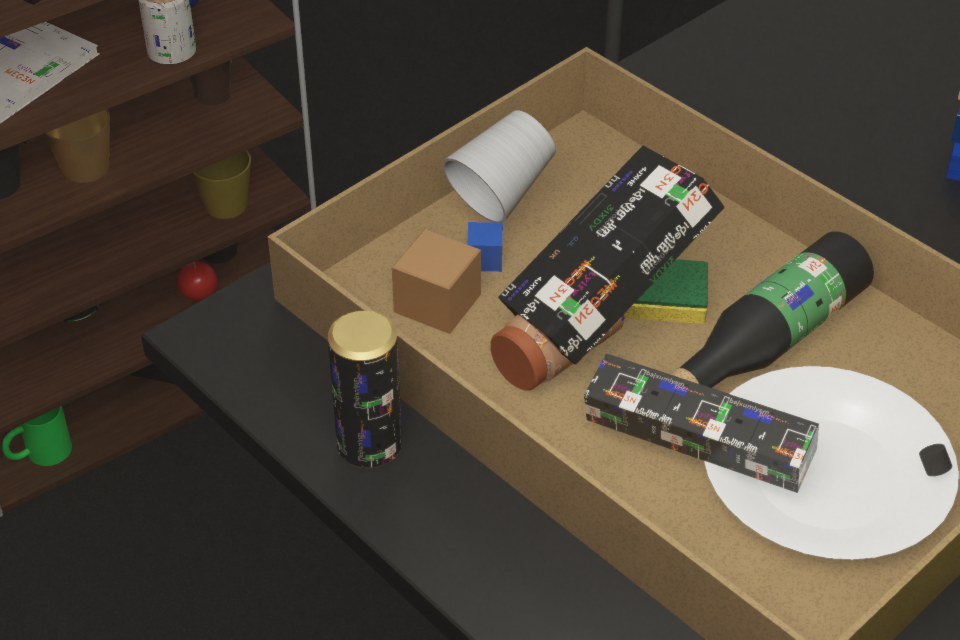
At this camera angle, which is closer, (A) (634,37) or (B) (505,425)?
(B) (505,425)

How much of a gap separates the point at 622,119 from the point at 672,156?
0.067m

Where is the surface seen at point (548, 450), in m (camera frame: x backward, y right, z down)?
(-1.279, 0.052, 0.099)

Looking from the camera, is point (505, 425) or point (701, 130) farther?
point (701, 130)

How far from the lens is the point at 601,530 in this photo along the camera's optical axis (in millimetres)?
1280

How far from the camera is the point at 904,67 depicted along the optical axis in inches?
68.96

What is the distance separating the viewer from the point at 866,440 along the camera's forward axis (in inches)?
54.20

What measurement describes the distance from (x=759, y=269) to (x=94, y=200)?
1034 millimetres

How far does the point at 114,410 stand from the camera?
2.576 metres

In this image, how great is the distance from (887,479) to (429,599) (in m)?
0.381

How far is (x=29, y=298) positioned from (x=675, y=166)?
3.949 ft

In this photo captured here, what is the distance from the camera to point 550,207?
62.52 inches

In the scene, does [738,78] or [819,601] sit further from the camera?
[738,78]

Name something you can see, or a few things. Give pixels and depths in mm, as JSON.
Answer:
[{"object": "cube", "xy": [436, 281], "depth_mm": 1433}, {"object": "cap", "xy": [935, 460], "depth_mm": 1318}]

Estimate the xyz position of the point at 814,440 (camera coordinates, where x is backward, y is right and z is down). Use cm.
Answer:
(-130.5, 25.9, 9.3)

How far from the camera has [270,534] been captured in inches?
95.36

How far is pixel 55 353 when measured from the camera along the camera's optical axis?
8.029 ft

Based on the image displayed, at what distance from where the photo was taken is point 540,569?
129.2 cm
